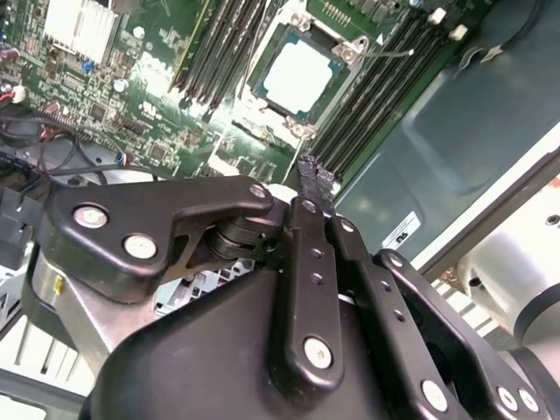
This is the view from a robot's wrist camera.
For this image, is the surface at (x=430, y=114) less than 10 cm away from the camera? Nope
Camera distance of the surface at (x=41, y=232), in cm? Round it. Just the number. 7
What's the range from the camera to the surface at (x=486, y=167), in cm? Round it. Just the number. 18
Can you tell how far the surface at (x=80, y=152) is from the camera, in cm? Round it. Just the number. 31
